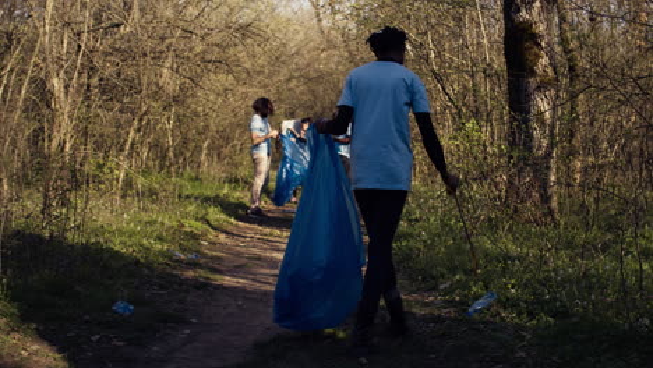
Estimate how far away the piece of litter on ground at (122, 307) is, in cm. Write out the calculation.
Edge pixels: (112, 305), (133, 310)
True span ≈ 17.1 cm
Apparent span = √((133 − 112)² + (310 − 305)²) = 22 px
Focal length ≈ 780 px
Depth = focal length × true span / apparent span = 780 × 17.1 / 22 = 606.3 cm
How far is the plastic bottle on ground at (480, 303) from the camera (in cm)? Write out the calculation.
Edge pixels: (467, 314), (495, 293)
True span ≈ 25.4 cm
Apparent span = √((495 − 467)² + (314 − 293)²) = 35 px
Depth = focal length × true span / apparent span = 780 × 25.4 / 35 = 566.1 cm
